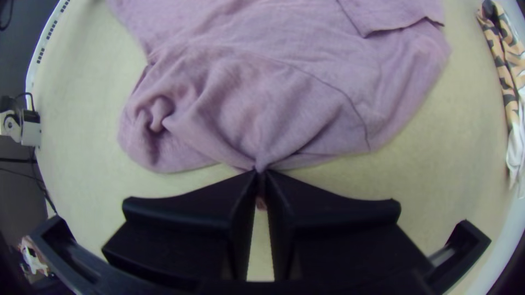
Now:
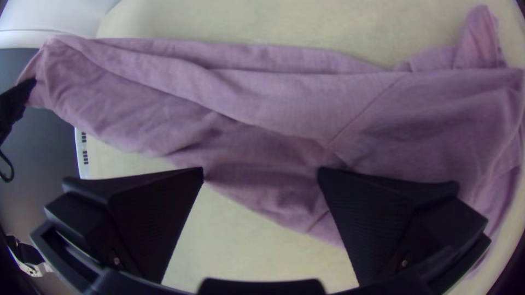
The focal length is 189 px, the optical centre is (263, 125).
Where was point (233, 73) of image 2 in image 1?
out of view
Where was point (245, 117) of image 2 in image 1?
out of view
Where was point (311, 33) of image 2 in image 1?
out of view
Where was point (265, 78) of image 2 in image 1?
out of view
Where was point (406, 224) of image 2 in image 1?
on the gripper
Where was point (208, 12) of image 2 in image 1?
out of view
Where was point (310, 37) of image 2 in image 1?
out of view
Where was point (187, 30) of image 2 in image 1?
out of view
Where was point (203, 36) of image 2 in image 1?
out of view
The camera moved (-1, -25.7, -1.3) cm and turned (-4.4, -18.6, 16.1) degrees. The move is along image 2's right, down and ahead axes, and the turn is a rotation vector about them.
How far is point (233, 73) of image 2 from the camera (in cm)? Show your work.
In image 1: out of view, so can't triangulate
Depth by eye ≈ 10.9 cm
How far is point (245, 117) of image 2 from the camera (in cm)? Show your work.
In image 1: out of view, so can't triangulate
Depth by eye ≈ 10.7 cm
